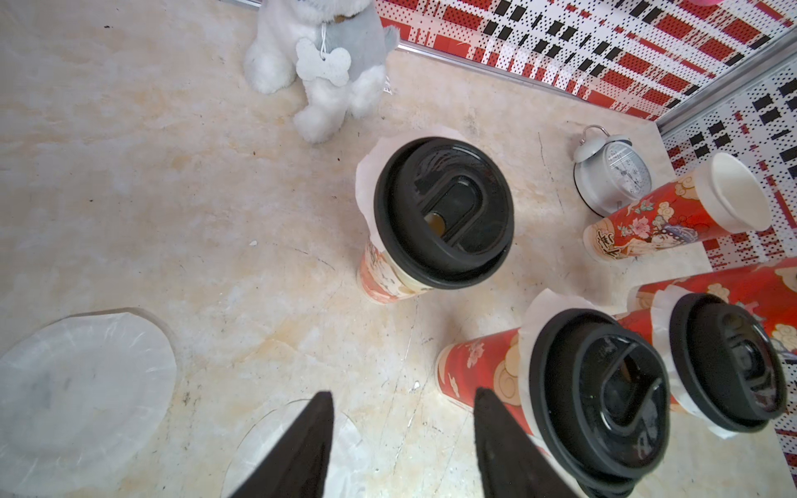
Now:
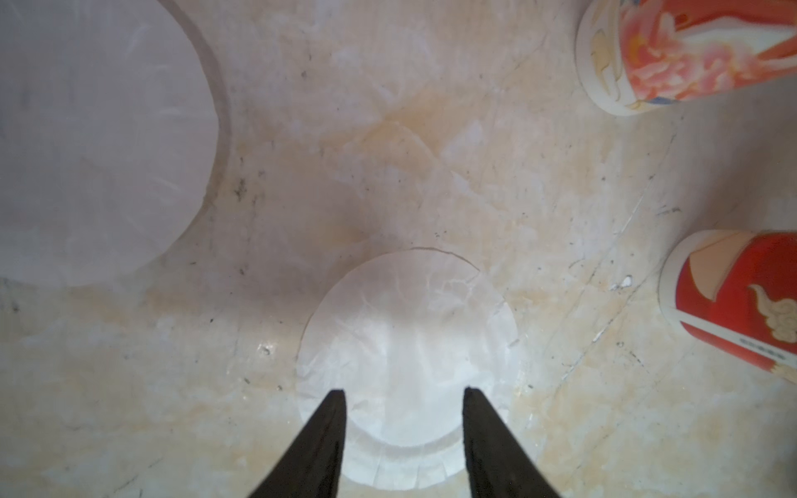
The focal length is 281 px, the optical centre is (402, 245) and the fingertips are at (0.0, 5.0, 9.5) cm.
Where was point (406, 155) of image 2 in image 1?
[279, 354]
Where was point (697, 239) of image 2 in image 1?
[447, 351]
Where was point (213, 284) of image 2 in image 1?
[166, 462]
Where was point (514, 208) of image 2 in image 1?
[343, 363]
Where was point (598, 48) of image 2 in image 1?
[363, 284]
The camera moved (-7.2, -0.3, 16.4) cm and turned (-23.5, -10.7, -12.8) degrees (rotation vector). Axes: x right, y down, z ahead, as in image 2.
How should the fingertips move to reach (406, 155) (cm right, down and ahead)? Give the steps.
Match in image 1: (279, 354)
Lens distortion: small
Without the rotation = (279, 354) rotated by (23.5, 10.7, 12.8) degrees = (336, 211)
Parallax in x = 336 - 406 = -70 px
Pixels from centre = 336 - 402 = -66 px
Depth = (focal length × move right - pixels from centre × move ahead) / parallax = (281 × (-7.2) - (-66) × 16.4) / (-70) = (-2023.2 - (-1082.4)) / (-70) = -940.8 / (-70) = 13.4 cm
Right of the camera ≈ 0.2 cm
Down from the camera ≈ -4.0 cm
Offset = (right, down, depth) - fingertips = (0.2, -4.0, 13.4) - (0.0, 5.0, 9.5) = (0.2, -9.0, 3.9) cm
Is that point where the fingertips would close? no
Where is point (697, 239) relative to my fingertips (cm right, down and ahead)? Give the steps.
Match in image 1: (447, 351)
Lens distortion: small
Without the rotation = (447, 351) rotated by (23.5, 10.7, 12.8) degrees = (486, 246)
Parallax in x = 486 - 697 = -211 px
Pixels from centre = 486 - 402 = 84 px
Depth = (focal length × move right - pixels from centre × move ahead) / parallax = (281 × (-7.2) - 84 × 16.4) / (-211) = (-2023.2 - 1377.6) / (-211) = -3400.8 / (-211) = 16.1 cm
Right of the camera = (x - centre x) × depth / focal length = (697 - 402) × 16.1 / 281 = 16.9 cm
Down from the camera = (y - centre y) × depth / focal length = (239 - 245) × 16.1 / 281 = -0.3 cm
Offset = (right, down, depth) - fingertips = (16.9, -0.3, 16.1) - (0.0, 5.0, 9.5) = (16.9, -5.3, 6.6) cm
Is that point where the fingertips would close? no
